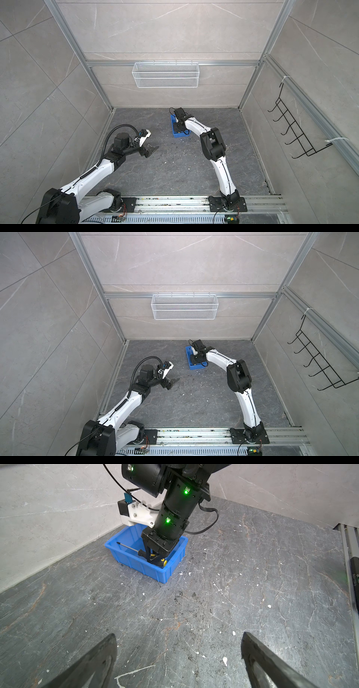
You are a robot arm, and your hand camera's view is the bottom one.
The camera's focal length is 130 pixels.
Still short of the bin @ (136, 565) after the jaws advance 500 millimeters straight ahead?
(A) No
(B) Yes
(A) No
The bin @ (136, 565) is on the left or the right of the end effector?
(A) right
(B) left
(B) left
